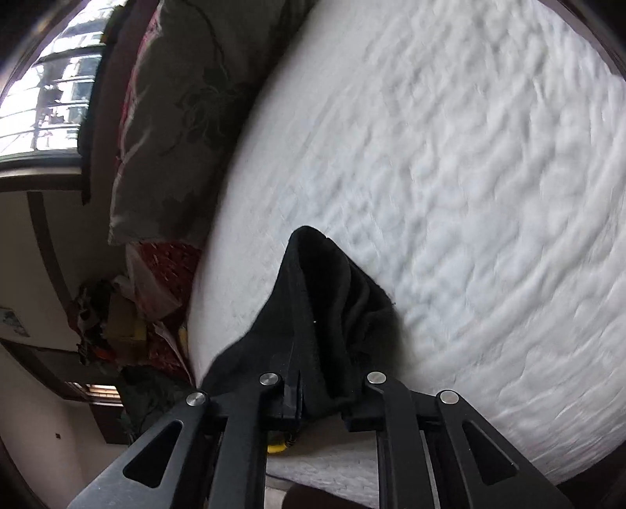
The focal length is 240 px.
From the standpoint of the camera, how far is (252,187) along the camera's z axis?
26.8 centimetres

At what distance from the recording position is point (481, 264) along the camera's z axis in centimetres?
7.9

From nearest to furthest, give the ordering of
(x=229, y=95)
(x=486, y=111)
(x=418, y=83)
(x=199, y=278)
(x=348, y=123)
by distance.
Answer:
(x=486, y=111), (x=418, y=83), (x=348, y=123), (x=229, y=95), (x=199, y=278)

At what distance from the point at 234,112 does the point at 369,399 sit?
429 millimetres

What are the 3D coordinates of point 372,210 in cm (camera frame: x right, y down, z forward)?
(2.9, -3.0, 12.4)

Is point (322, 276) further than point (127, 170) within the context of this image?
No

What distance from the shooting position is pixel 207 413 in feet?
0.197

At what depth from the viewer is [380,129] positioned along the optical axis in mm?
118

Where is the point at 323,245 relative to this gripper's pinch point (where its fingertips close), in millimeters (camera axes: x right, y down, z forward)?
(2, -48, -1)

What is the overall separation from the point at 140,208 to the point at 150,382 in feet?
2.322

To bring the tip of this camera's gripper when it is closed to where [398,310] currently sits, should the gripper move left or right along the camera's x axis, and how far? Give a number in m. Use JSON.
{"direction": "right", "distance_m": 0.038}

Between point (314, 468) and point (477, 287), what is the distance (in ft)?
0.651

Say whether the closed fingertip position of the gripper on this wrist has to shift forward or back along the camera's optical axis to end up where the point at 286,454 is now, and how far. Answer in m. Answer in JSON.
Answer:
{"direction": "forward", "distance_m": 0.062}

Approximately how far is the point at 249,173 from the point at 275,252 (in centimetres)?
13.9

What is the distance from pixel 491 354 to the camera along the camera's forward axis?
74 millimetres

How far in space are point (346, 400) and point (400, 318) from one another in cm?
5.3

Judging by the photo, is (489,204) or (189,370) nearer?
(489,204)

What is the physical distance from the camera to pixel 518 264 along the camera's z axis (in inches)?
2.61

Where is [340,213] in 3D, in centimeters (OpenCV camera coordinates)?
(1.4, -3.2, 14.3)

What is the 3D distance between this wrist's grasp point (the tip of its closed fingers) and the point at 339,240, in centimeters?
5.6

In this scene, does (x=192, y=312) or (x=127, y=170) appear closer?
(x=127, y=170)

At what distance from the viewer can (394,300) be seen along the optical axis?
0.372 feet

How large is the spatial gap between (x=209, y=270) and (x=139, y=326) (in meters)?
0.779

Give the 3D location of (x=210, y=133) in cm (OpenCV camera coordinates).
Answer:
(-18.6, -22.9, 34.1)

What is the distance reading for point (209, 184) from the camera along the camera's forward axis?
16.58 inches

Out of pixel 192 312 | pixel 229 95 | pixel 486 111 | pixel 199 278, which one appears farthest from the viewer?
pixel 192 312

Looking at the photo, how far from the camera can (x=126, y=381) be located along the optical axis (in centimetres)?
70.5
